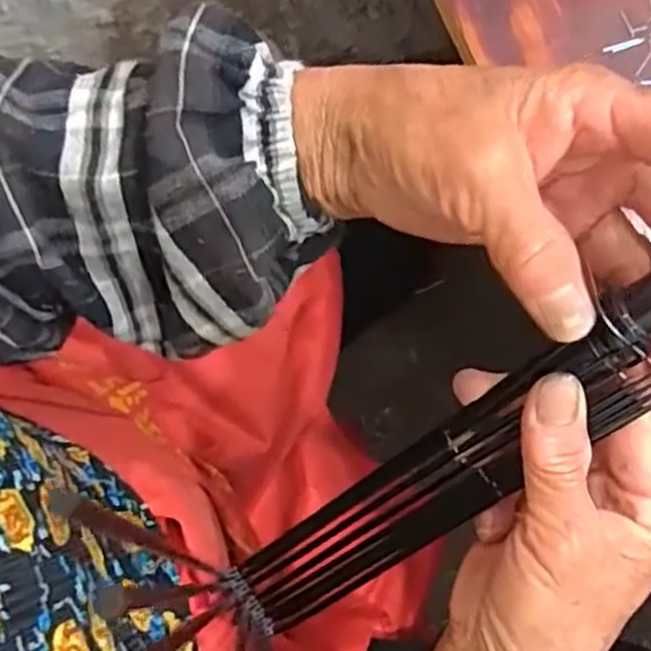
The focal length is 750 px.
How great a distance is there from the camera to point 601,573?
0.235 m

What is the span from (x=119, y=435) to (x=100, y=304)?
0.609 feet

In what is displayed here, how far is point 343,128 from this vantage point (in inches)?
10.09

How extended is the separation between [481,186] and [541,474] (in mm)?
98

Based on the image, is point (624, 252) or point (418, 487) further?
point (418, 487)

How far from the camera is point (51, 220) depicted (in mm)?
281

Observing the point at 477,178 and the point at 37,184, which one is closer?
the point at 477,178

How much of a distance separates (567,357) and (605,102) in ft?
0.271

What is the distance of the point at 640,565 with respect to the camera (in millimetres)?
244

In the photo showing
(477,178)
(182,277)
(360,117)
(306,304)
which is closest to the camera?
(477,178)

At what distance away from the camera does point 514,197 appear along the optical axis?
0.713ft

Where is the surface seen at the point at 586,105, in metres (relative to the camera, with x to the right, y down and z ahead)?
(0.080, -0.067, 0.222)

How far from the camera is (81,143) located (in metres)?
0.273

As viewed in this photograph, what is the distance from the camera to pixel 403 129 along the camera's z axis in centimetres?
23.3

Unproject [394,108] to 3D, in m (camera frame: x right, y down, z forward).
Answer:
(0.023, -0.068, 0.237)

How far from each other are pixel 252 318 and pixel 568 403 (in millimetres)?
122

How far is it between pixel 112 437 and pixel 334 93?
0.290m

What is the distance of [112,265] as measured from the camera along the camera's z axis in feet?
0.996

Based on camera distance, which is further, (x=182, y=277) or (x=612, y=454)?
(x=182, y=277)

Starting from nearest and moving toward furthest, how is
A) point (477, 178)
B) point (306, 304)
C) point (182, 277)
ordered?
point (477, 178)
point (182, 277)
point (306, 304)

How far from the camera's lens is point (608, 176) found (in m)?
0.242

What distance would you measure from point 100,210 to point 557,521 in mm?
189

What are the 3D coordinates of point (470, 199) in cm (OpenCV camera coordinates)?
(4.4, -3.8, 22.2)
